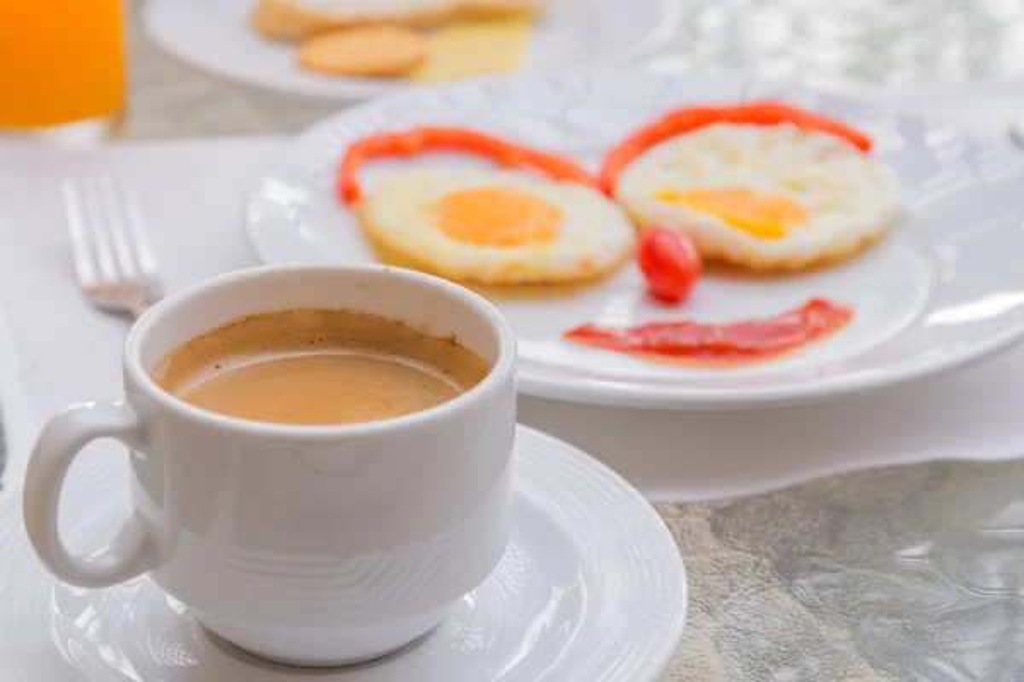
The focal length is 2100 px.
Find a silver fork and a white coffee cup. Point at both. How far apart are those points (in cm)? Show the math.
Silver fork: at (110, 246), depth ≈ 65.0 cm
White coffee cup: at (297, 488), depth ≈ 43.6 cm
Offset in the image plane ≈ 10.0 cm
Depth offset = 65.0 - 43.6 = 21.4 cm
Straight-line distance = √(offset in the image plane² + depth offset²) = √(10.0² + 21.4²) = 23.6 cm
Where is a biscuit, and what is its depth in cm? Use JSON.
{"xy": [364, 52], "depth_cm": 83.6}
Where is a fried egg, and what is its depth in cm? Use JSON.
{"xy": [762, 196], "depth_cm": 69.1}
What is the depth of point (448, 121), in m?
0.74
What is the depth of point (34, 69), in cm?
75.7
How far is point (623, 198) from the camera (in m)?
0.69
